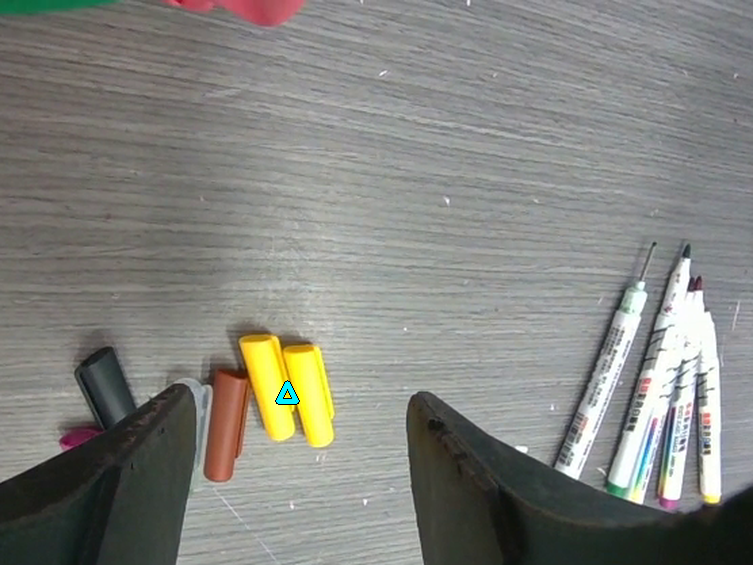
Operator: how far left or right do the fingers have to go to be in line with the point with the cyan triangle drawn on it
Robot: left 0.2 in
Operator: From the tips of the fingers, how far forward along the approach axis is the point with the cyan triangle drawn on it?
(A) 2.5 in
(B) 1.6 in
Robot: B
